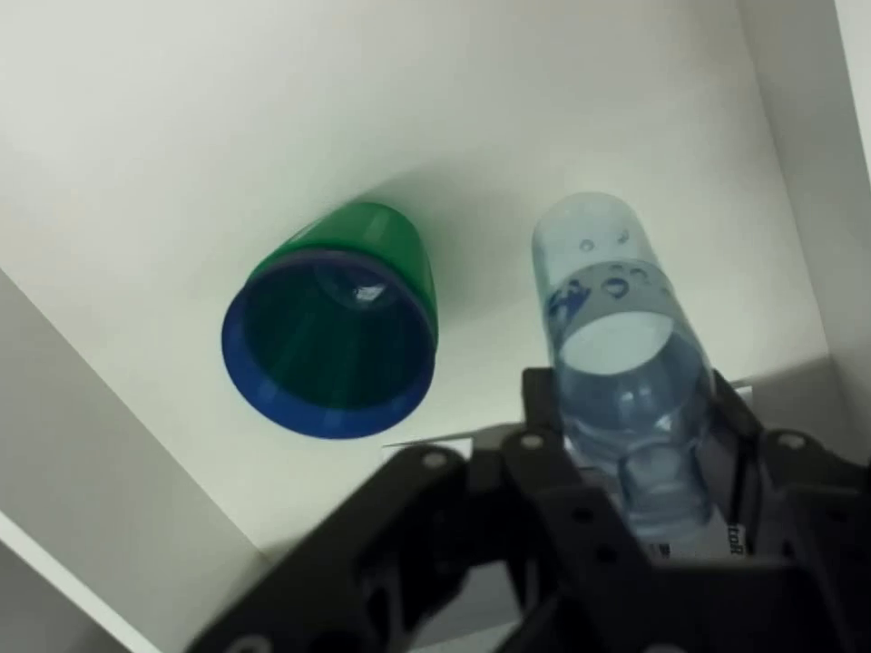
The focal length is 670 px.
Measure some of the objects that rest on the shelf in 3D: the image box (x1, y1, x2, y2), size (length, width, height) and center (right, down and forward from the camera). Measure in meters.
- green and blue cup: [222, 203, 438, 439], [0.078, 0.076, 0.095], [-0.034, -0.013, 0.297] m

